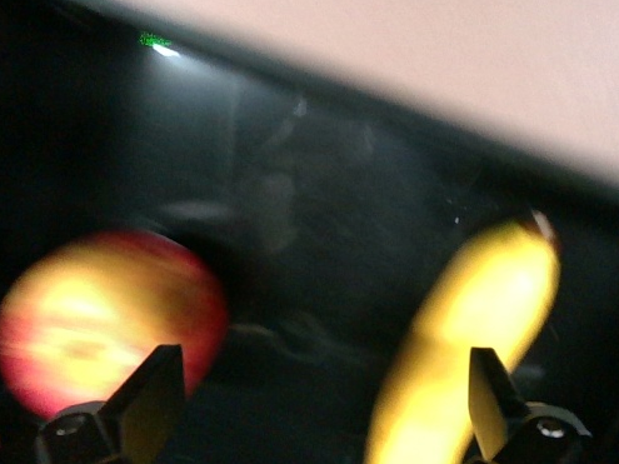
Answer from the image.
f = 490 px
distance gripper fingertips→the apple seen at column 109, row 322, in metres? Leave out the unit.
0.08

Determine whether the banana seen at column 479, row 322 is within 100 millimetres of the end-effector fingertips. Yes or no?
Yes.

